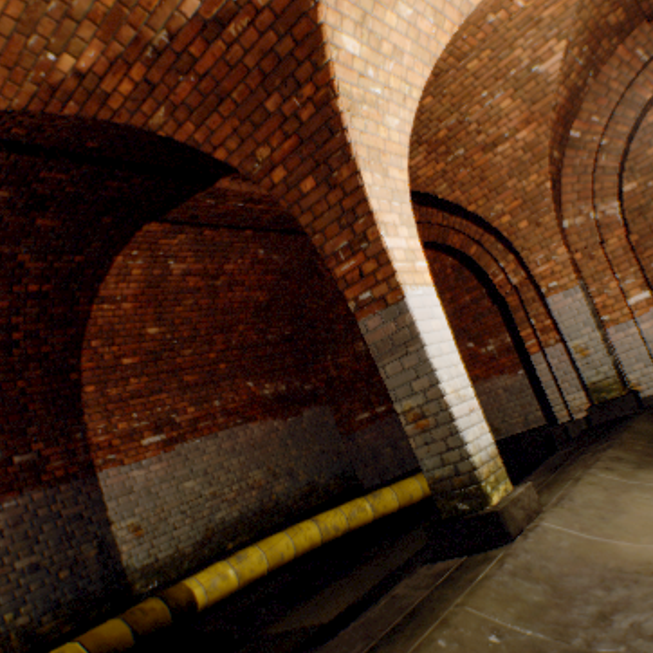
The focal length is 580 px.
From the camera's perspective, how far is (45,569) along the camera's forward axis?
6.28 metres

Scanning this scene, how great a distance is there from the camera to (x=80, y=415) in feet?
23.9

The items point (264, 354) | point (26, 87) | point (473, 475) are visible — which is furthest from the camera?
point (264, 354)

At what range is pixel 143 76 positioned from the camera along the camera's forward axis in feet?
14.2

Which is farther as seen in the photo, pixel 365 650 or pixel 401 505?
pixel 401 505

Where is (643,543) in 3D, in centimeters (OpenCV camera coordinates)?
(201, 139, 341)

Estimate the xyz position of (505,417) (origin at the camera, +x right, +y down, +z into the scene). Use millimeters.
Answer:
(3005, 1564, 9314)

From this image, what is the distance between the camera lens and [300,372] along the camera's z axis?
10.5 m

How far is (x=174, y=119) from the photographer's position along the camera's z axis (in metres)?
4.50

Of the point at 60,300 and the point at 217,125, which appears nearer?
the point at 217,125

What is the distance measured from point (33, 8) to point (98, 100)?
654 millimetres

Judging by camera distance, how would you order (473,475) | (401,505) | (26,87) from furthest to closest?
(401,505)
(26,87)
(473,475)

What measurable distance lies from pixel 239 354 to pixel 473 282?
13.2 feet

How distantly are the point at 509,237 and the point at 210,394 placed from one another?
493 centimetres

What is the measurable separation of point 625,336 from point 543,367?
1237 mm

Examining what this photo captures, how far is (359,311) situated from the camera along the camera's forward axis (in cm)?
432

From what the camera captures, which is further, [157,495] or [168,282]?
[168,282]

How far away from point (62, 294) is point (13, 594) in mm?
3334

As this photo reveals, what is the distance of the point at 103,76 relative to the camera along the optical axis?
4.35 metres

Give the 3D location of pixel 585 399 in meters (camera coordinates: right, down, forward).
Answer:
(3.65, 1.07, 7.83)

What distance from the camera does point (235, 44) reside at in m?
4.04

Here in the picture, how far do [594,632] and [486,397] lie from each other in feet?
23.3

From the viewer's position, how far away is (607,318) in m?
7.60
